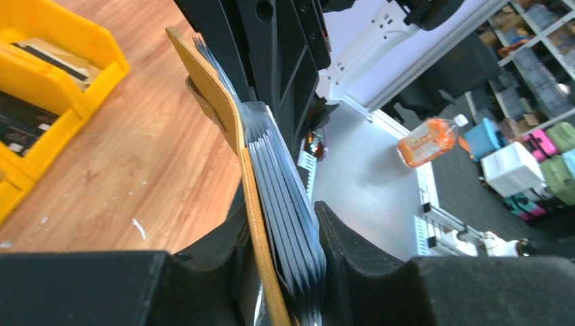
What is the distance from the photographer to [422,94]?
2378 mm

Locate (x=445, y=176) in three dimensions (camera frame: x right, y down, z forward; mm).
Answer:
(1619, 115, 3080)

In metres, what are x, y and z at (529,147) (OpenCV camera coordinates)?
(2.992, -0.240, 3.650)

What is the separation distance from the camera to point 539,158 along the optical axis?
3517 mm

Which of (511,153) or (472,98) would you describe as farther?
(472,98)

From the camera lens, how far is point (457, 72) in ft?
7.409

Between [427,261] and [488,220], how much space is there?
3.818m

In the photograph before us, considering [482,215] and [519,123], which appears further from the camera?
[519,123]

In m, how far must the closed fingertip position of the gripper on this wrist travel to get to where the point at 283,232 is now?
0.059

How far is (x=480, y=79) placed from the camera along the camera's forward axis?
213.2 centimetres

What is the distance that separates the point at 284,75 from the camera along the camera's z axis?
162 mm

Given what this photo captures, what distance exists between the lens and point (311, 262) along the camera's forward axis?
9.0 centimetres

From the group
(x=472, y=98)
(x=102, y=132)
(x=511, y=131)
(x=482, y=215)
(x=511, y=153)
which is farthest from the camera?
(x=472, y=98)

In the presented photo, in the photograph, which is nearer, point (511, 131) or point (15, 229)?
point (15, 229)

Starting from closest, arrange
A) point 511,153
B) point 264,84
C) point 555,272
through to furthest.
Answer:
point 555,272
point 264,84
point 511,153

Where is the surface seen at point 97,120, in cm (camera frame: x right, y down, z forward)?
(-30.2, -7.0, 45.0)

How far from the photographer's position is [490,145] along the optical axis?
12.037ft

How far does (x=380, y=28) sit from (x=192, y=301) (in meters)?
0.506

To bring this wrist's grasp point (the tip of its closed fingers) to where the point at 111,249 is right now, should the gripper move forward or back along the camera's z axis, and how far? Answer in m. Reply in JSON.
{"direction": "forward", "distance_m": 0.229}

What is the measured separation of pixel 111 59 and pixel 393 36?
45.4cm

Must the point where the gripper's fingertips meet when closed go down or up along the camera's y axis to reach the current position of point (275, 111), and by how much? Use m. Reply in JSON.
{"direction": "up", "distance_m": 0.045}

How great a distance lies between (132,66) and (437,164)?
10.415ft

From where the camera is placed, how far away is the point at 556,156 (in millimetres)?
3369

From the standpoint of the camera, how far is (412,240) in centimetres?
74.5

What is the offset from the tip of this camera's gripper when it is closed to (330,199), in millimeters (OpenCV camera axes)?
(85, 55, 502)

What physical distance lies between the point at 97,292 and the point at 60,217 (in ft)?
1.416

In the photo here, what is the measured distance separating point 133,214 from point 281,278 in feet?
1.304
